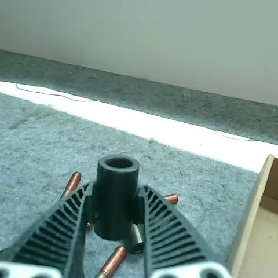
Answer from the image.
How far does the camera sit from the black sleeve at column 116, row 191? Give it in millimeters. 115 mm.
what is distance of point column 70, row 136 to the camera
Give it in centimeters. 34.5 cm.
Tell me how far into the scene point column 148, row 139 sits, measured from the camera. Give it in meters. 0.348 m.
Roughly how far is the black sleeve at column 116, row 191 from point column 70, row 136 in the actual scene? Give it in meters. 0.245 m.
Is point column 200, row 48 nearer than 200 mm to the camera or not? No.
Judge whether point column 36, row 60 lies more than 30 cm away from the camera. Yes.
